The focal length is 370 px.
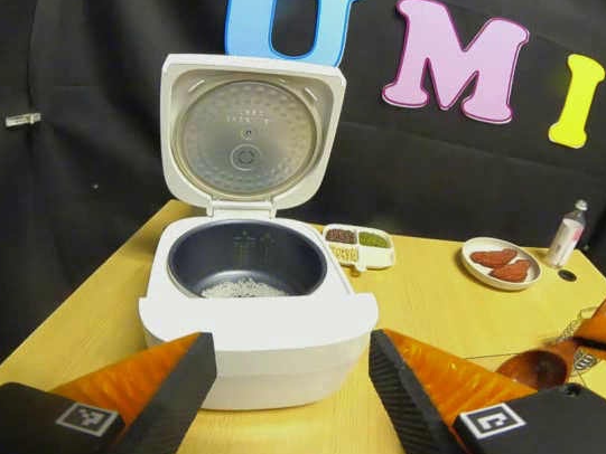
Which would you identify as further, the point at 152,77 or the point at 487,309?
the point at 152,77

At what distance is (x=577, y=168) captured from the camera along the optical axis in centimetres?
80.5

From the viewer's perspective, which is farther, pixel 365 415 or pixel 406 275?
pixel 406 275

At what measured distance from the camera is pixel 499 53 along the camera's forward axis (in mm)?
670

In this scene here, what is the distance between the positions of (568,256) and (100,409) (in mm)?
985

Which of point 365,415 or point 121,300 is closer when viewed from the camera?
point 365,415

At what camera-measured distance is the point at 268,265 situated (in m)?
0.550

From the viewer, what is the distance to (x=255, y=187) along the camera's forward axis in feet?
1.686

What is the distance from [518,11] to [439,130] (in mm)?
420

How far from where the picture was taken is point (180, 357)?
0.424 ft

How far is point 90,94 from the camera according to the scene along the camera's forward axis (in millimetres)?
714

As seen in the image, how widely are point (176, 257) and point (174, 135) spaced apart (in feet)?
0.588

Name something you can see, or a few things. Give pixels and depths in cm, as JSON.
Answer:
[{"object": "rice cooker", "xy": [255, 302], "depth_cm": 31.8}]

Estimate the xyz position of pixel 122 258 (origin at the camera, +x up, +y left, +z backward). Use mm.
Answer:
(-78, 335, -610)

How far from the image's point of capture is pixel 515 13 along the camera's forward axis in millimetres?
608

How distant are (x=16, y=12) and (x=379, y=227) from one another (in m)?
1.132

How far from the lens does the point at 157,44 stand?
67.7cm

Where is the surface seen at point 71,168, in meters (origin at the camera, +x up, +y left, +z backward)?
(0.154, 0.615, -0.794)
